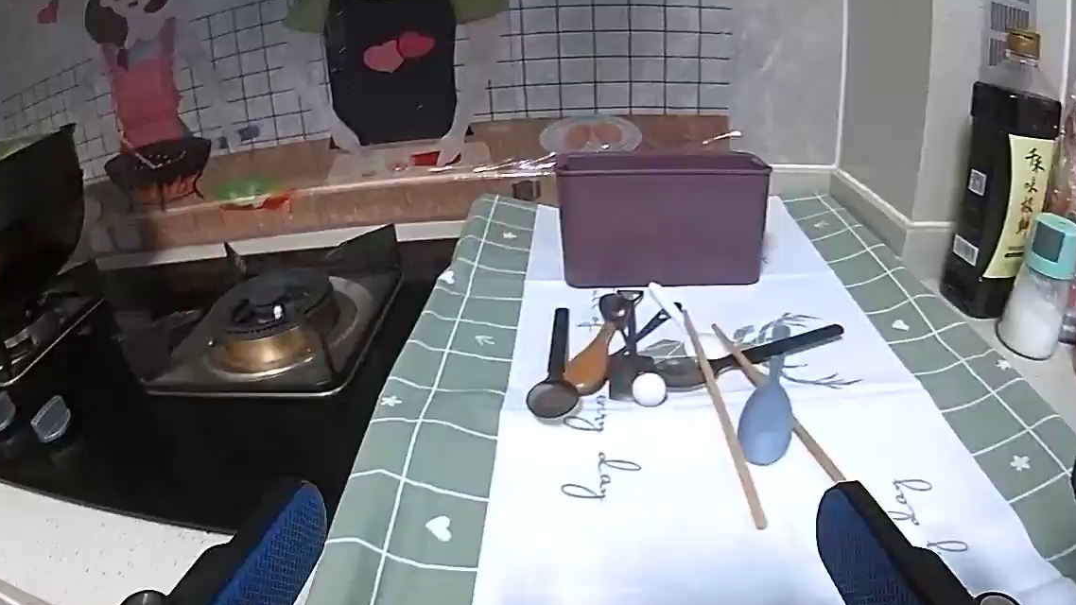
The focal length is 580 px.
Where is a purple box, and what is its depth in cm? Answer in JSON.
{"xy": [673, 219], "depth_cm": 49.5}
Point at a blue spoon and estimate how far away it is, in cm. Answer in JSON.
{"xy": [763, 428], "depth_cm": 33.8}
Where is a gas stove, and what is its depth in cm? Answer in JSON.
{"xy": [169, 389], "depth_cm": 39.5}
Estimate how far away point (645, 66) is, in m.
0.630
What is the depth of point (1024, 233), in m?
0.403
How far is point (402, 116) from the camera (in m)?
0.658
